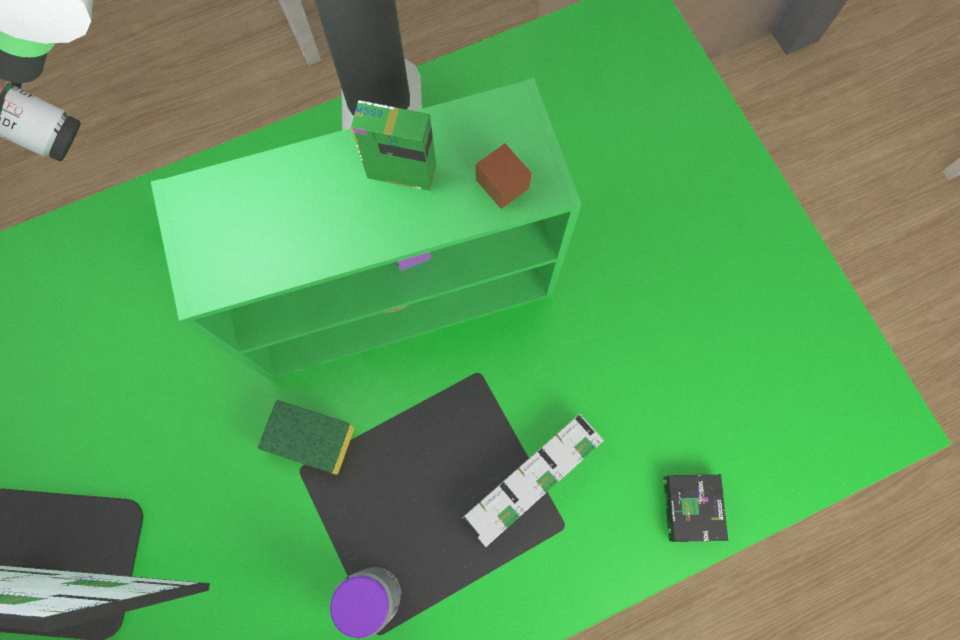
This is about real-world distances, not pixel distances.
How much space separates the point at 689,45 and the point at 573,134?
9.51 inches

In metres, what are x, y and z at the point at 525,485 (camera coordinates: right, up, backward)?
(0.057, -0.208, -0.907)

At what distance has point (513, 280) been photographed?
3.315 ft

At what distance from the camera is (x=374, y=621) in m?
0.787

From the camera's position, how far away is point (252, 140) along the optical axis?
1.080 meters

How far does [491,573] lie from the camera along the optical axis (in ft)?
3.006

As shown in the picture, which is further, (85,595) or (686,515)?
(686,515)

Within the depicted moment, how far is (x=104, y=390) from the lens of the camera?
3.213ft

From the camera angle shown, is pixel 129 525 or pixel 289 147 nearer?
pixel 289 147

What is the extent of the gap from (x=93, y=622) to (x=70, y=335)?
37.9cm

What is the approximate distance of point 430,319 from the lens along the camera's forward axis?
99.5 centimetres

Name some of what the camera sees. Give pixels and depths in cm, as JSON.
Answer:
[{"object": "jar", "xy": [365, 602], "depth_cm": 79.2}]

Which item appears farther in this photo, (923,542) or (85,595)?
(923,542)

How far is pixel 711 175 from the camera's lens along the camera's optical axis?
3.492ft

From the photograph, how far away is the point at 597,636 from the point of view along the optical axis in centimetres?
171.6

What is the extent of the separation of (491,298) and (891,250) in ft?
4.871

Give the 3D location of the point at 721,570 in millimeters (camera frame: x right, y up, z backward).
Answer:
(587, -608, -1755)

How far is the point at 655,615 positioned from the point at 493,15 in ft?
5.672
